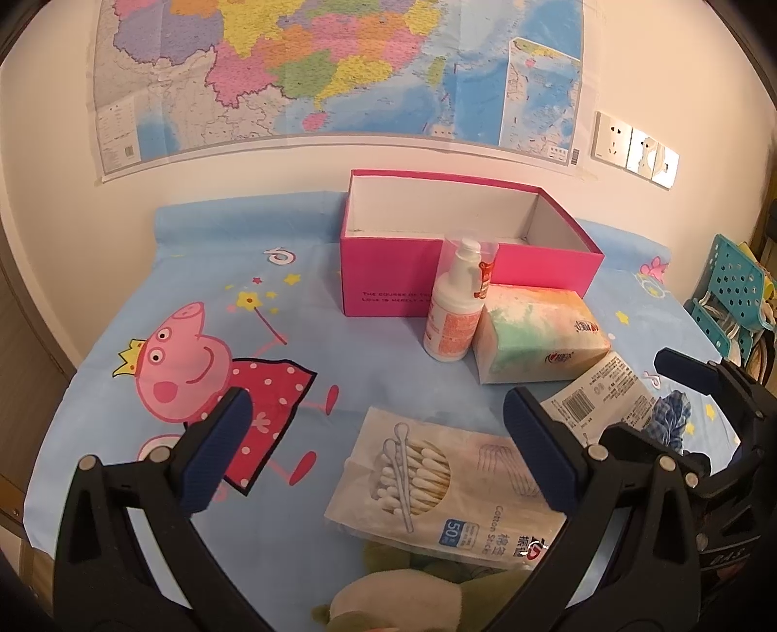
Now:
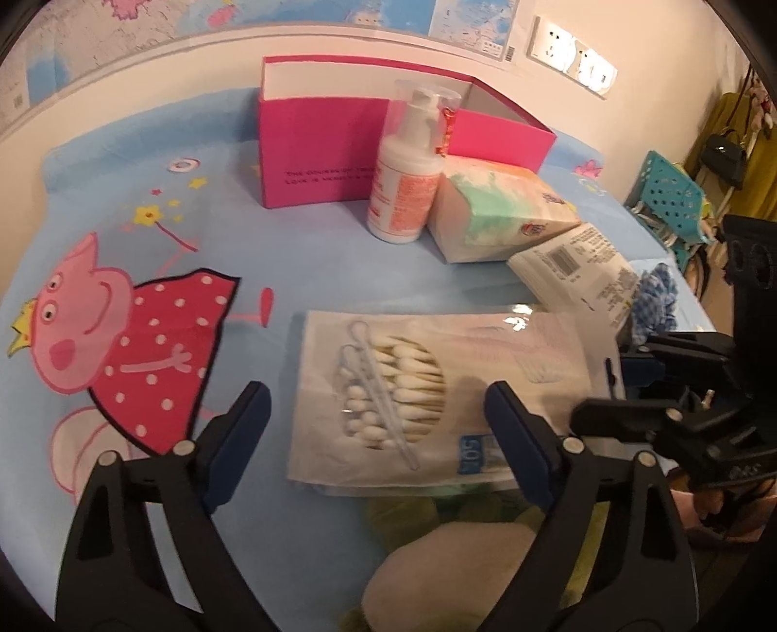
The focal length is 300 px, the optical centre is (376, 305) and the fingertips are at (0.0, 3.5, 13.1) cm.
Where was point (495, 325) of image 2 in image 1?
[502, 445]
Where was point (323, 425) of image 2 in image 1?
[358, 488]
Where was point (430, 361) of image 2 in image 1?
[444, 463]
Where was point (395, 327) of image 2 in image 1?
[428, 433]
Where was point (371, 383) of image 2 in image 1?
[399, 468]
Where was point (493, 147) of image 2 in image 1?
[540, 274]
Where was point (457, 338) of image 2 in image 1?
[470, 450]
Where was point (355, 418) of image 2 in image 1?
[383, 488]
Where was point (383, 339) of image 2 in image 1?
[416, 441]
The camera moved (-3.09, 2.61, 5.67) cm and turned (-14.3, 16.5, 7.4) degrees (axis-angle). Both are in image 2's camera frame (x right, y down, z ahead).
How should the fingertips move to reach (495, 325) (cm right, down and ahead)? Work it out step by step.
Match in image 1: (502, 445)
Lens distortion: too large to triangulate
Estimated depth: about 13.4 cm
Right of the camera: about 5.6 cm
Down from the camera: about 1.0 cm
Offset = (right, down, depth) - fingertips = (5.6, 1.0, 13.4) - (0.0, 3.5, 13.1) = (5.6, -2.5, 0.3) cm
Is that point where the fingertips would close? no
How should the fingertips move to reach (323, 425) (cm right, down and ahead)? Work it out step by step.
Match in image 1: (358, 488)
Lens distortion: too large to triangulate
Estimated depth: about 11.4 cm
Right of the camera: about -2.2 cm
Down from the camera: about 4.9 cm
Offset = (right, down, depth) - fingertips = (-2.2, 4.9, 11.4) - (0.0, 3.5, 13.1) = (-2.2, 1.4, -1.7) cm
Is that point where the fingertips would close? maybe
